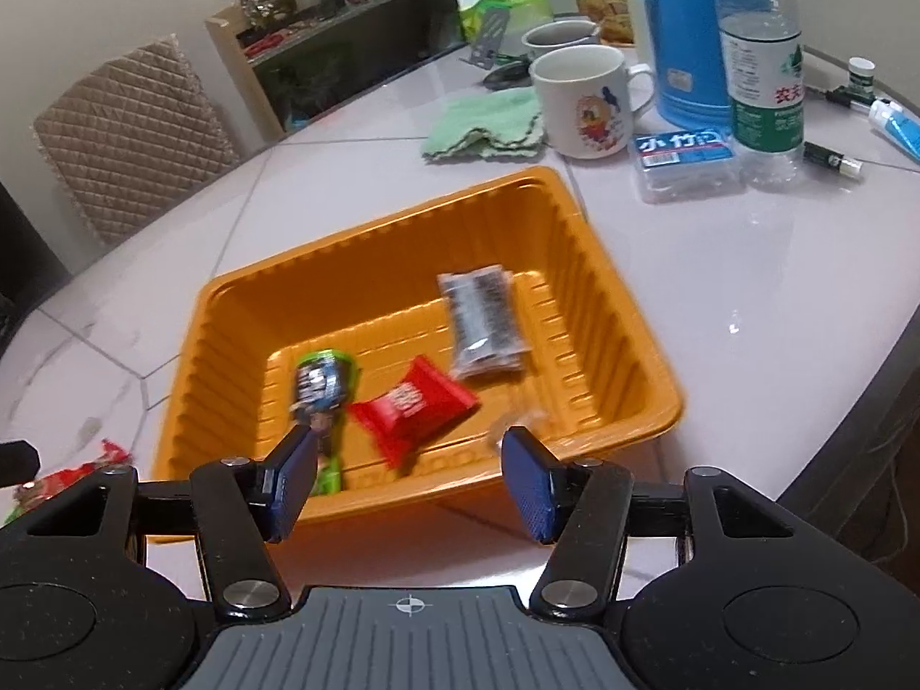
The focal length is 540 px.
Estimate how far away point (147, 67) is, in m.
1.085
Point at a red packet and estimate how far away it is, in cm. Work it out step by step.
Location: (429, 400)
Edge pixels: (373, 436), (451, 378)
Apparent size = √((451 − 373)² + (436 − 378)²) = 97 px
Physical size ≈ 5.8 cm
Depth = focal length × physical size ÷ apparent size = 540 × 5.8 ÷ 97 = 32.3 cm
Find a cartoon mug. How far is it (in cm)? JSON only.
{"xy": [582, 85], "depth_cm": 39.6}
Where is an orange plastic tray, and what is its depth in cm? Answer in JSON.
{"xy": [360, 292], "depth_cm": 39.2}
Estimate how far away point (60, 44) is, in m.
1.114
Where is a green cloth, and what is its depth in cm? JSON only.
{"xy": [485, 125], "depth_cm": 50.1}
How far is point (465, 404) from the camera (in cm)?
31.0
